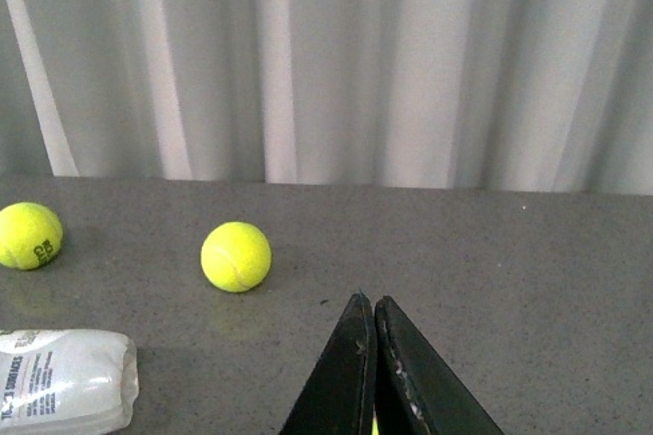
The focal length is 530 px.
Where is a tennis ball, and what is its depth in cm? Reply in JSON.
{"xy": [237, 250], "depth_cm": 50.7}
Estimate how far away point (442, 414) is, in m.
0.068
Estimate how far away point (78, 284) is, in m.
0.546
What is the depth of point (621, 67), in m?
0.659
